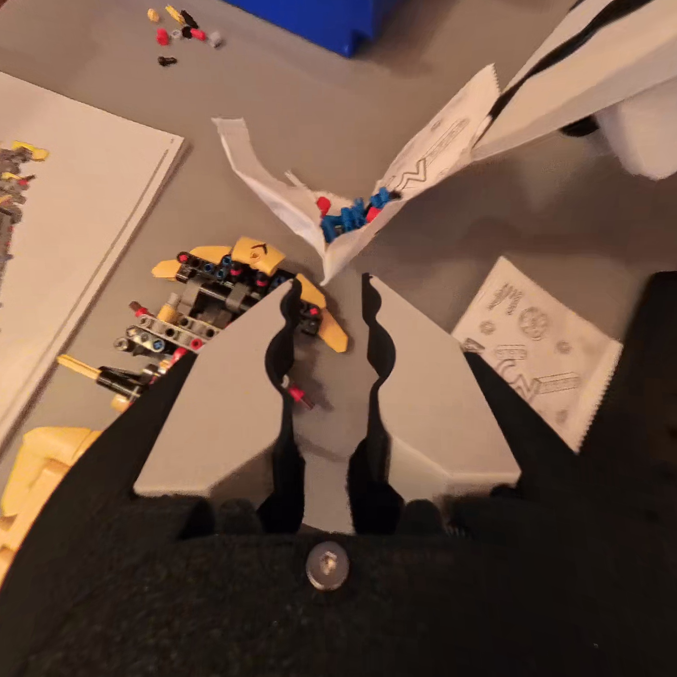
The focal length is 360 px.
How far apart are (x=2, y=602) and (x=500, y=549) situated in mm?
70

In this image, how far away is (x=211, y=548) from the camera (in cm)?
5.3

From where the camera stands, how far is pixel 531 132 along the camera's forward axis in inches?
4.89

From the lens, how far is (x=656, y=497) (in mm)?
178

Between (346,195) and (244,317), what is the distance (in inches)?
6.06

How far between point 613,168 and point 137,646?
316mm

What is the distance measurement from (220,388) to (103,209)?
0.695 ft

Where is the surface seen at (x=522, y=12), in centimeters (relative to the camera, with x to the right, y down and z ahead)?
(13.9, -24.8, 25.7)

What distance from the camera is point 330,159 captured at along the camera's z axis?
9.23 inches

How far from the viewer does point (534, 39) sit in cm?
25.3

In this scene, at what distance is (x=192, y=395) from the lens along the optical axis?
0.082 meters

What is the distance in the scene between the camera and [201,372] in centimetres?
8.8

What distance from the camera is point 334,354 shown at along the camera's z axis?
211 millimetres

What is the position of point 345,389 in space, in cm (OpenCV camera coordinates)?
(0.4, 2.8, 20.7)

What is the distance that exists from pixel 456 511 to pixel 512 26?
0.343 meters

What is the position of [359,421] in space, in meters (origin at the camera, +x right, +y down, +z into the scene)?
(0.011, 0.045, 0.204)

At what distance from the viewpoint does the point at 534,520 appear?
61 millimetres
